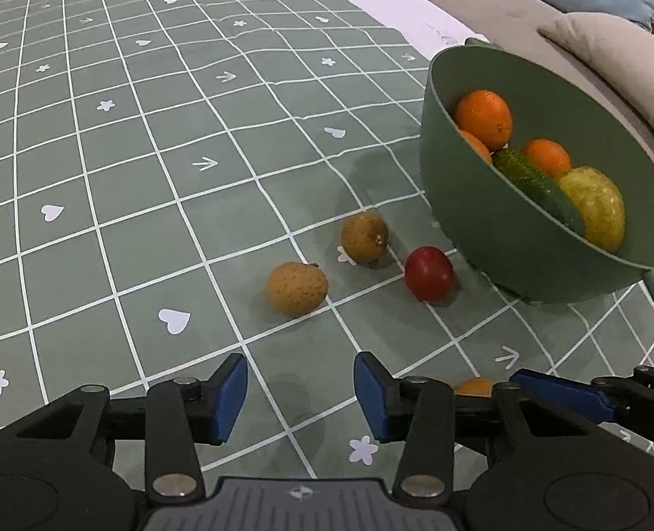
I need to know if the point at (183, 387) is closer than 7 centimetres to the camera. no
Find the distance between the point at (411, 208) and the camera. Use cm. 26 centimetres
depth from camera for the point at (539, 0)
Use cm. 74 centimetres
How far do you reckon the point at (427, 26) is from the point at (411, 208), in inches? 13 inches
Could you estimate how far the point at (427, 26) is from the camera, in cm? 46 centimetres
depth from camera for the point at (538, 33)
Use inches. 22 inches
